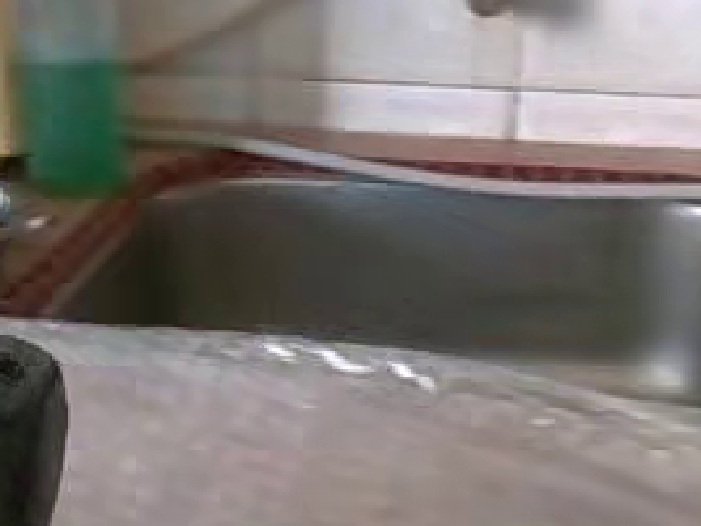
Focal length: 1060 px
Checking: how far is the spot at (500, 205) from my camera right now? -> 69.5 centimeters
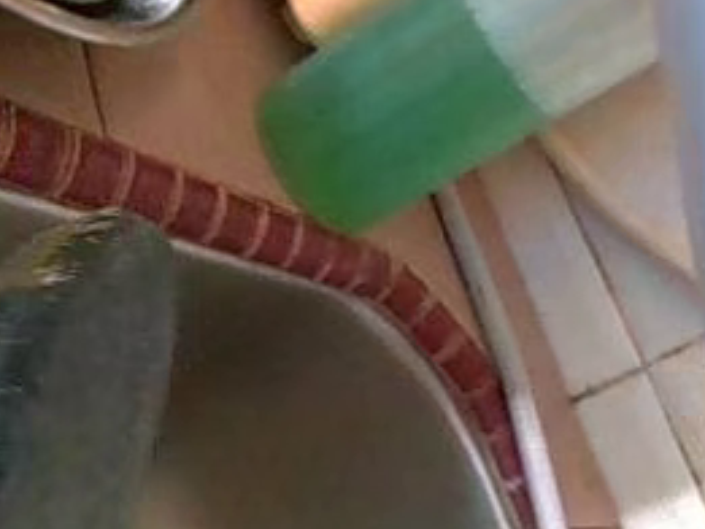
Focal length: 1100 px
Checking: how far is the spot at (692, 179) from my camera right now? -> 7.5 centimeters
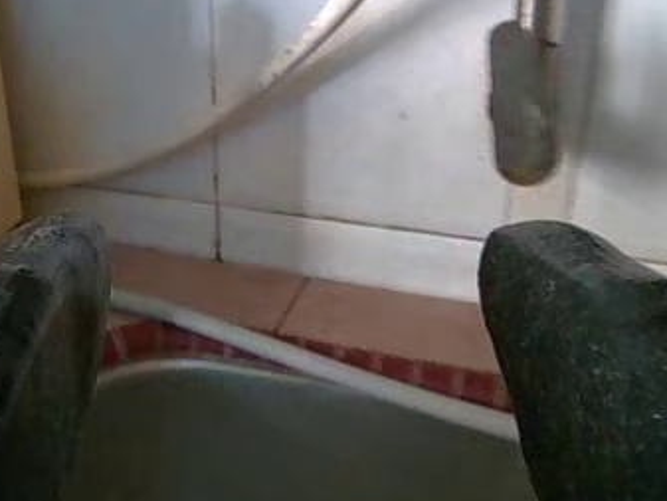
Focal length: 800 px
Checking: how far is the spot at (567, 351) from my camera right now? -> 8.2 centimeters
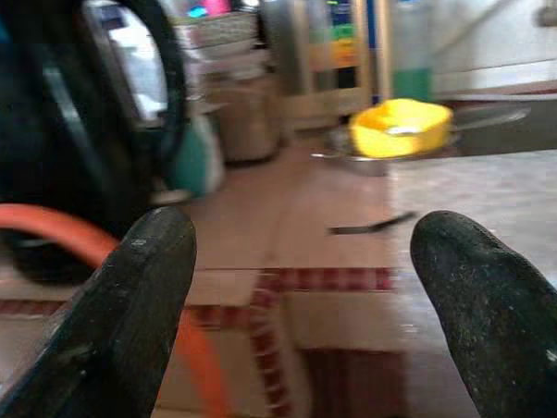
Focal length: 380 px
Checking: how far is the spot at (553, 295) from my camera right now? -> 6.3 centimeters
